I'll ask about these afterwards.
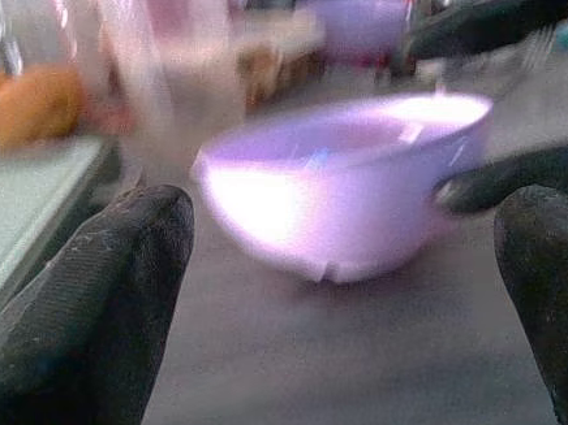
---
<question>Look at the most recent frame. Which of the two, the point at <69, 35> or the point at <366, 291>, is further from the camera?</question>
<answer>Of the point at <69, 35> and the point at <366, 291>, the one farther from the camera is the point at <69, 35>.</answer>
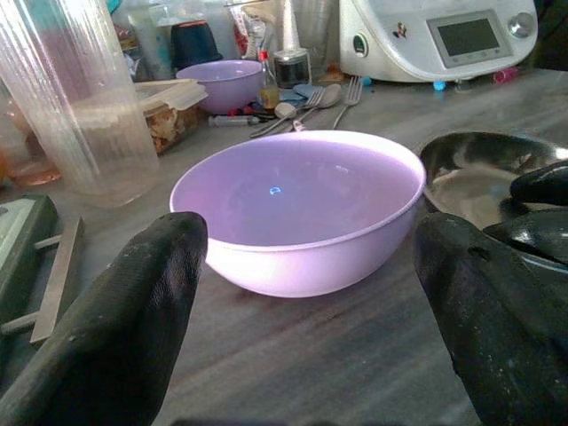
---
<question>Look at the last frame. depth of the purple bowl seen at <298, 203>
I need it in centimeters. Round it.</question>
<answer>The z-distance from the camera to the purple bowl seen at <298, 203> is 25 centimeters.</answer>
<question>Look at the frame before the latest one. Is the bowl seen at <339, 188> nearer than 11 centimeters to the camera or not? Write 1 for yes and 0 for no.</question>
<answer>0</answer>
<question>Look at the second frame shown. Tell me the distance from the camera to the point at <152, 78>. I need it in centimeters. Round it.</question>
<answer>The z-distance from the camera to the point at <152, 78> is 63 centimeters.</answer>
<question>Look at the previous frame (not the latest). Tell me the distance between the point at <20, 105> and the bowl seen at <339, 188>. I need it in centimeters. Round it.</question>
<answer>The actual distance between the point at <20, 105> and the bowl seen at <339, 188> is close to 38 centimeters.</answer>
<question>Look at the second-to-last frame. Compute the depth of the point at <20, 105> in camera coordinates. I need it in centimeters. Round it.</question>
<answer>The distance between the lens and the point at <20, 105> is 46 centimeters.</answer>
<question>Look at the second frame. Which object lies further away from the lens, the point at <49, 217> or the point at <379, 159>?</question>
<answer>Ranking the point at <49, 217> and the point at <379, 159> by depth, the farther comes out as the point at <49, 217>.</answer>
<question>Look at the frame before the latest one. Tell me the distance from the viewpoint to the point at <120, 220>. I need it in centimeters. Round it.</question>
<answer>The point at <120, 220> lies at roughly 8 centimeters from the camera.</answer>
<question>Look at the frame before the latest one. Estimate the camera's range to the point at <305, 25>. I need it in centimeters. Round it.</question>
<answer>The point at <305, 25> has a depth from the camera of 50 centimeters.</answer>
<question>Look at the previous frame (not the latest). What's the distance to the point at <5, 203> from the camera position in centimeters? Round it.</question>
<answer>From where the picture was taken, the point at <5, 203> is about 34 centimeters away.</answer>
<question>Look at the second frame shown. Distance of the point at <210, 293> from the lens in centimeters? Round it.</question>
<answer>The camera sees the point at <210, 293> at a depth of 21 centimeters.</answer>
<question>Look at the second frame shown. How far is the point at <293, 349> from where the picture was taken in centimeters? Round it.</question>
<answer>The camera is separated from the point at <293, 349> by 17 centimeters.</answer>
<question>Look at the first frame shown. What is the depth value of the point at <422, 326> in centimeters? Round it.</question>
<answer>The point at <422, 326> lies at roughly 22 centimeters from the camera.</answer>
